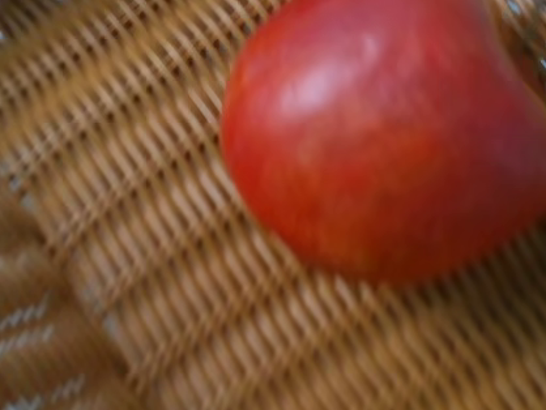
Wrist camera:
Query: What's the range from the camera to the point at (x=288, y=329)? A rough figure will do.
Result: 24 cm or so.
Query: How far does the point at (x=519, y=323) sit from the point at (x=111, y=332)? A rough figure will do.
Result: Just about 12 cm.
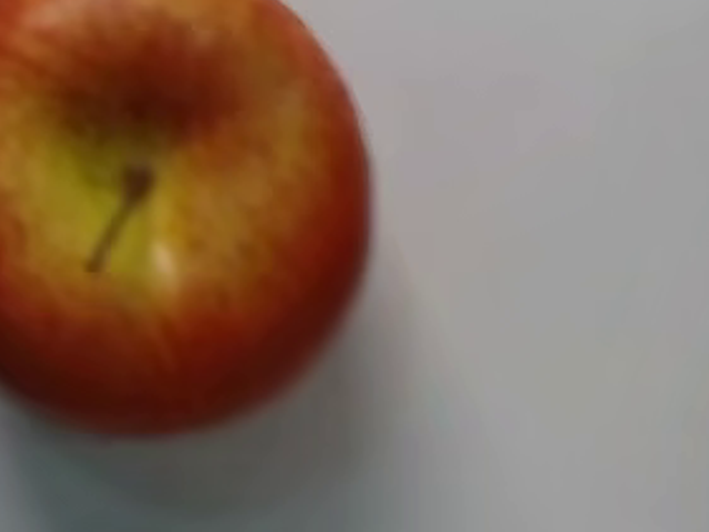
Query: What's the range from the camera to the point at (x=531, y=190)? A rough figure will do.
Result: 30 cm or so.
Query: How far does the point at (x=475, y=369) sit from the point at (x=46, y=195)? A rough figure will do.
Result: Just about 10 cm.
